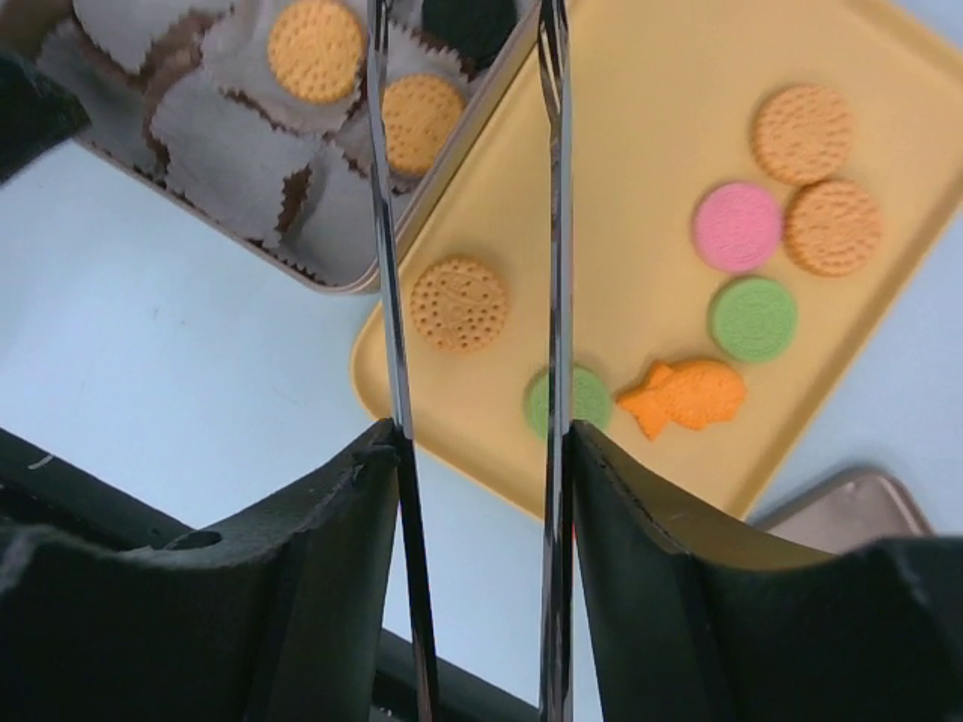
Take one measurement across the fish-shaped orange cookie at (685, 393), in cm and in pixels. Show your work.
Actual span ≈ 6.1 cm
Opposite edges: (621, 408), (742, 381)
Span in the image = √((742 - 621)² + (408 - 381)²) = 124 px
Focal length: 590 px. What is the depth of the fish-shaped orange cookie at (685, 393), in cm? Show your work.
Depth = focal length · actual span / span in the image = 590 · 6.1 / 124 = 29.0 cm
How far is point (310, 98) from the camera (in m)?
0.28
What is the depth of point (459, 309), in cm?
29.4
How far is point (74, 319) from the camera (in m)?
0.30
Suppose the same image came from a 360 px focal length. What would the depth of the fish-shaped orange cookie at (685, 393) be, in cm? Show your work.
Depth = focal length · actual span / span in the image = 360 · 6.1 / 124 = 17.7 cm
